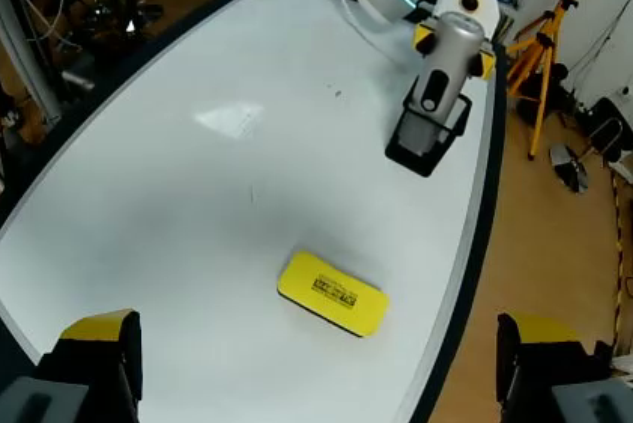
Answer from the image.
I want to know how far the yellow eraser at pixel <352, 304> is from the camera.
I'd estimate 0.296 metres.
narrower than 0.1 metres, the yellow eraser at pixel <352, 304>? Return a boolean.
True
